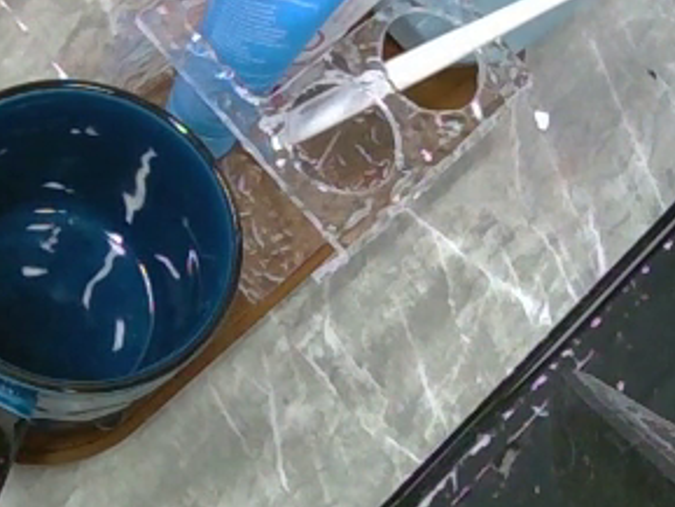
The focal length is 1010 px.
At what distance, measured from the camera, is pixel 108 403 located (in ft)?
0.867

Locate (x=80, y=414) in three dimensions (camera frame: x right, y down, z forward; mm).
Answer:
(-70, 44, 272)

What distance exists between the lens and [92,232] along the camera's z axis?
33.5 cm

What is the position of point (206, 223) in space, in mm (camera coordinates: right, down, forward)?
(-38, -9, 293)

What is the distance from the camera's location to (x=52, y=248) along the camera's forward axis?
338 mm

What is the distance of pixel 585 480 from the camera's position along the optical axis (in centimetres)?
13.1

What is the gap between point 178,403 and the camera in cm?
37.7

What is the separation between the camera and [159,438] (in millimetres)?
370

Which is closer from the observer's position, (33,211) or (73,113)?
(73,113)

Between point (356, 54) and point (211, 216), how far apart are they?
0.076 metres

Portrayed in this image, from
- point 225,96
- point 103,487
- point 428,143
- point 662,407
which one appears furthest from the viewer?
point 662,407

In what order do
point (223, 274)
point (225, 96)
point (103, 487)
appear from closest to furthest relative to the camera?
point (223, 274), point (225, 96), point (103, 487)

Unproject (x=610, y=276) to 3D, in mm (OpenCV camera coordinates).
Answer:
(126, 11, 471)

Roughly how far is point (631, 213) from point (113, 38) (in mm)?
251

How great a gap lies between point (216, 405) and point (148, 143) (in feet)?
0.411

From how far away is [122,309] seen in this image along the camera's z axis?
33.8 cm

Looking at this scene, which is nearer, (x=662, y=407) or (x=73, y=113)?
(x=73, y=113)

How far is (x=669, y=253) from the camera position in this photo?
1.581ft

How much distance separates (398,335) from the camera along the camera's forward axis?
16.49 inches

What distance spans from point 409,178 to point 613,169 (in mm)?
200

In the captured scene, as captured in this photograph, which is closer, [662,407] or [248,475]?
[248,475]

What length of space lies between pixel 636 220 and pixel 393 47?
190mm

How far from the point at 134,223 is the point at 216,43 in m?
0.064
